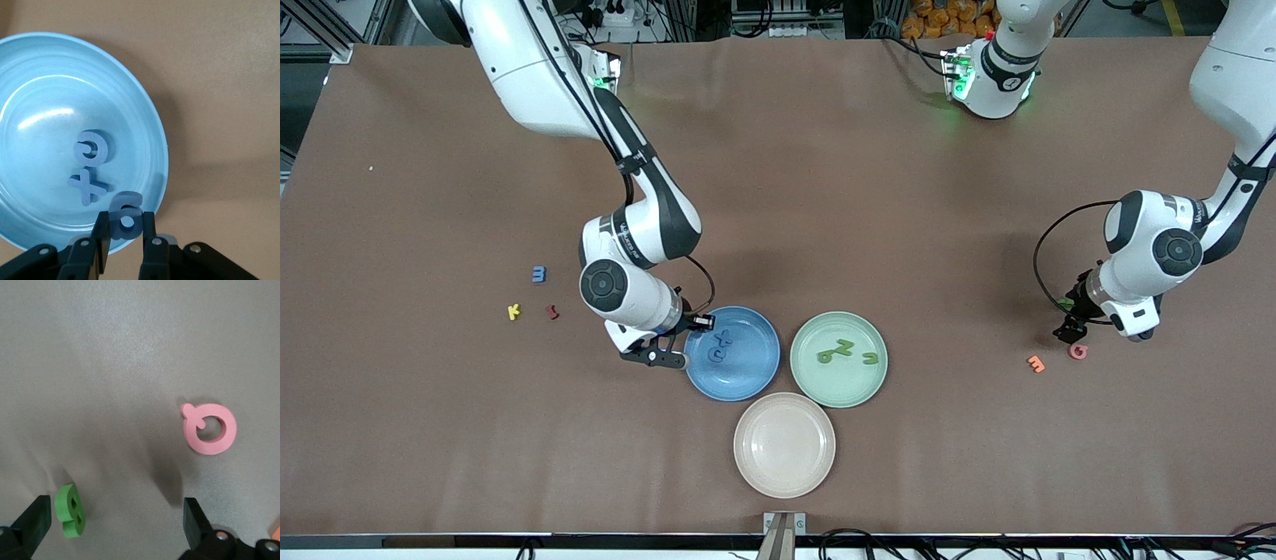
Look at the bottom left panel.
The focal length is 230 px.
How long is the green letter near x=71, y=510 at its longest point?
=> 3.3 centimetres
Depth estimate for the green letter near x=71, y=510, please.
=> 14.5 centimetres
